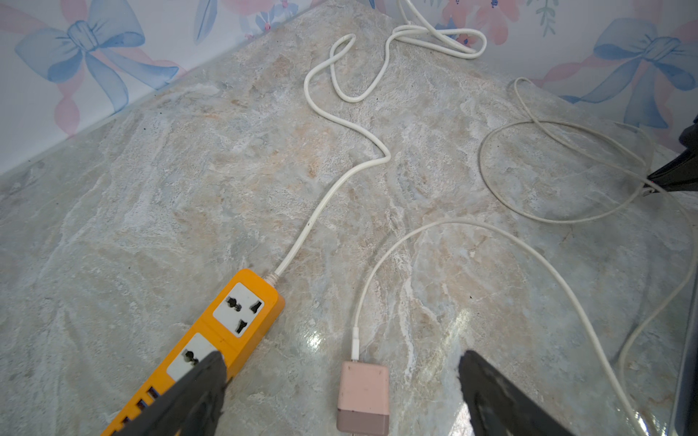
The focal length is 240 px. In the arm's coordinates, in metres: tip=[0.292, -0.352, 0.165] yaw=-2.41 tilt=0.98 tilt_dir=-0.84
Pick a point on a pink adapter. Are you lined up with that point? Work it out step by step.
Pink adapter: at (362, 396)
Going straight down, the gripper lands at: (343, 365)
Offset right in the picture ≈ 0.016 m
Offset up in the picture ≈ -0.021 m
Picture right, in the arm's axes = (cos(yaw), sin(yaw)) = (cos(-2.41), sin(-2.41)) = (-0.744, -0.668)
Picture up, in the arm's axes = (-sin(yaw), cos(yaw)) = (0.668, -0.744)
Move = offset right * picture right + offset up * picture up = 0.016 * (-0.744, -0.668) + (-0.021) * (0.668, -0.744) = (-0.026, 0.005) m
Goal = tip + move = (0.292, -0.352) + (-0.026, 0.005) = (0.266, -0.347) m
Length of the move = sqrt((-0.026)^2 + 0.005^2) = 0.026 m
Lined up (within 0.02 m)? 0.026 >= 0.02, so no
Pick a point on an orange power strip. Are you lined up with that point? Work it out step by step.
Orange power strip: at (230, 328)
Going straight down, the gripper lands at: (343, 365)
Offset right in the picture ≈ -0.099 m
Offset up in the picture ≈ 0.027 m
Picture right, in the arm's axes = (cos(yaw), sin(yaw)) = (cos(-2.41), sin(-2.41)) = (-0.744, -0.668)
Picture up, in the arm's axes = (-sin(yaw), cos(yaw)) = (0.668, -0.744)
Move = offset right * picture right + offset up * picture up = -0.099 * (-0.744, -0.668) + 0.027 * (0.668, -0.744) = (0.092, 0.046) m
Goal = tip + move = (0.292, -0.352) + (0.092, 0.046) = (0.384, -0.306) m
Length of the move = sqrt(0.092^2 + 0.046^2) = 0.103 m
Lined up (within 0.02 m)? 0.103 >= 0.02, so no
